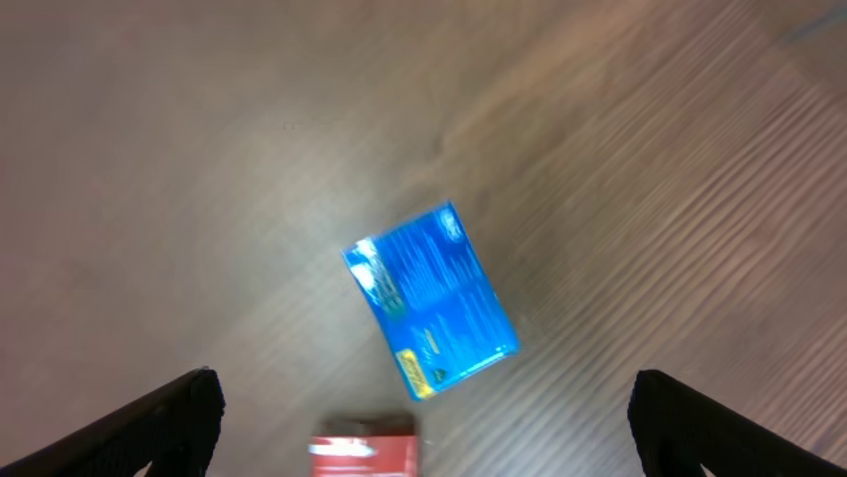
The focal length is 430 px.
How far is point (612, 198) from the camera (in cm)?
32.9
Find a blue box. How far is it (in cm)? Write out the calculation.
Pixel: (416, 269)
Opposite edges: (397, 228), (469, 375)
Apparent span = sqrt((469 - 397)^2 + (375 - 228)^2) = 164 px
Real span ≈ 11.2 cm
Distance = focal length * real span / apparent span = 430 * 11.2 / 164 = 29.4 cm
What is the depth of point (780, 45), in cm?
33.6
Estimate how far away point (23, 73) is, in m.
0.311
